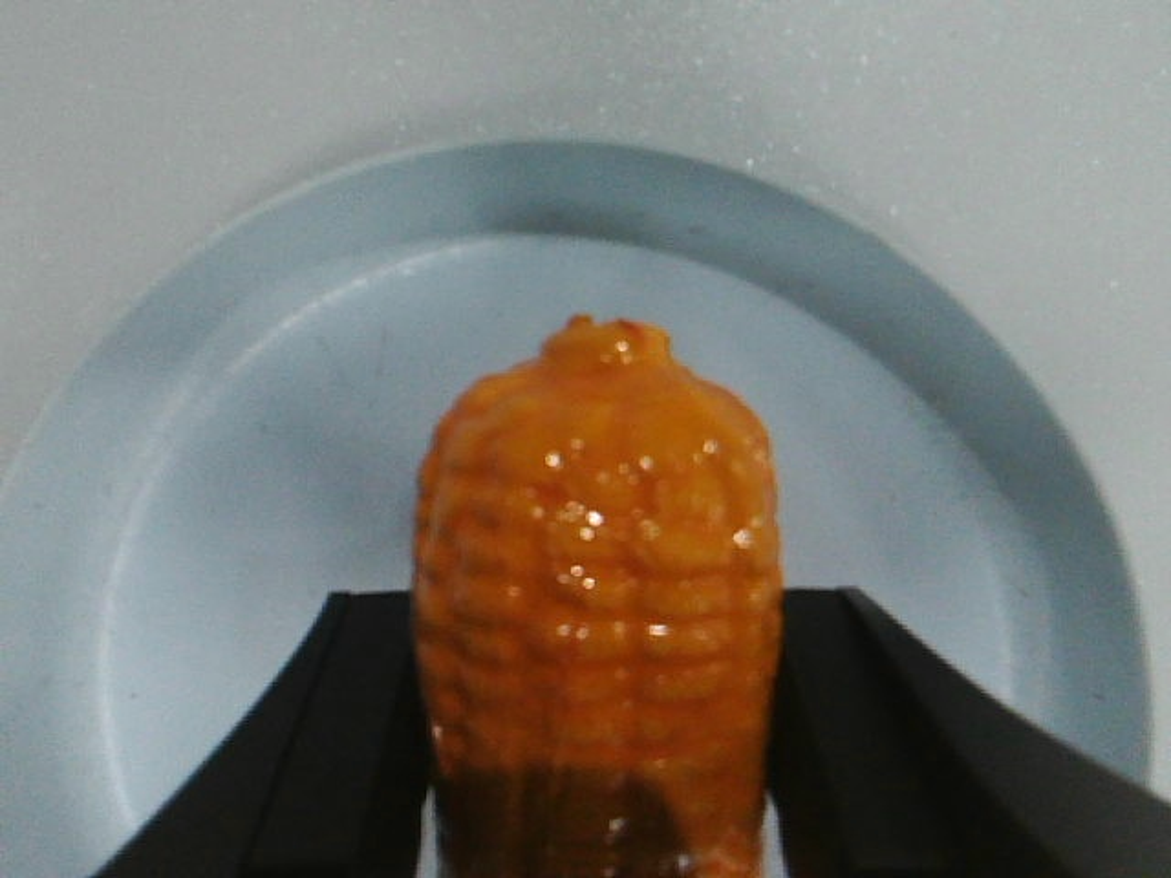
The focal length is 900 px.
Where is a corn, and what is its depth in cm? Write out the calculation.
Pixel: (599, 540)
Edges: (414, 597), (780, 597)
Size in the image = 780 - 414 = 366 px
Real size ≈ 4.0 cm
Depth = focal length * real size / size in the image = 900 * 4.0 / 366 = 9.8 cm
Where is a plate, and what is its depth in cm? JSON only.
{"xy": [216, 476], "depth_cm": 15.9}
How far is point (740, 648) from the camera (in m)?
0.094
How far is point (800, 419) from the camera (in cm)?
15.4
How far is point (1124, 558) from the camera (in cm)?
15.0
